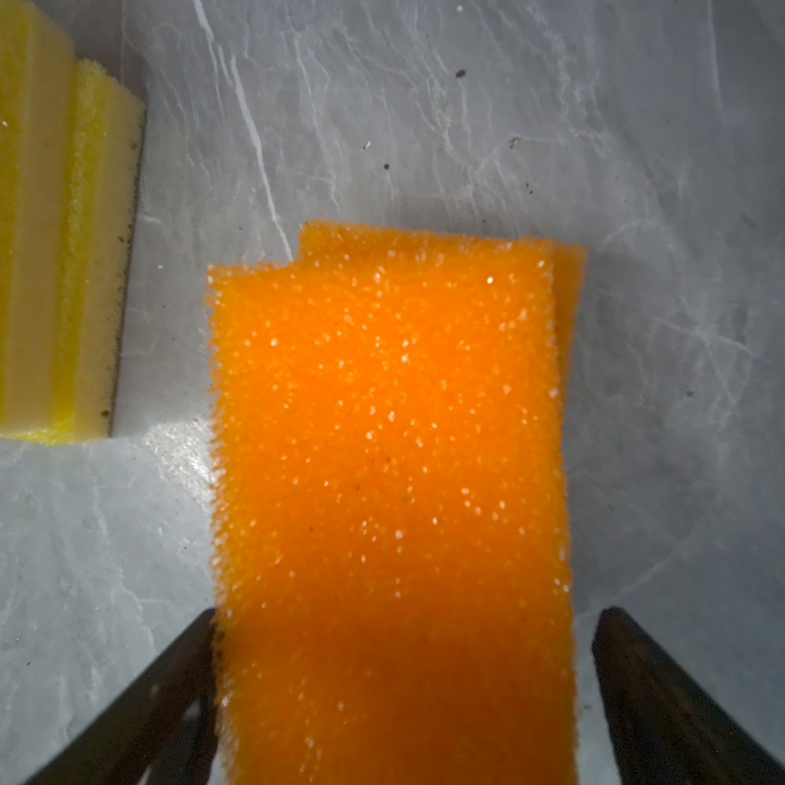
- In which direction and by how much should the end effector translate sideways to align with the orange sponge near (345,636)?
- 0.015 metres to the left.
- camera view, up or down, to get the fingers pointed at the orange sponge near (345,636)
- Up.
